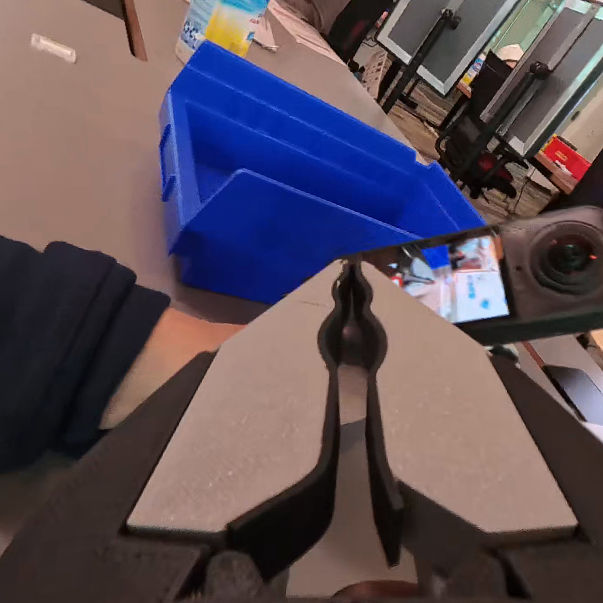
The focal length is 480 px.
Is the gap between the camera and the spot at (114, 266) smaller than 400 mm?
Yes.
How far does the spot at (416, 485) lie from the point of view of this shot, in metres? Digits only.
0.068
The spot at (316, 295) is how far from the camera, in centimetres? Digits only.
11.5
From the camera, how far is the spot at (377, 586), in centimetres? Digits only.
23.7
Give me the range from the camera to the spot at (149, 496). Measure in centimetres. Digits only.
7.0
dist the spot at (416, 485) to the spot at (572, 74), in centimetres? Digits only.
112.8
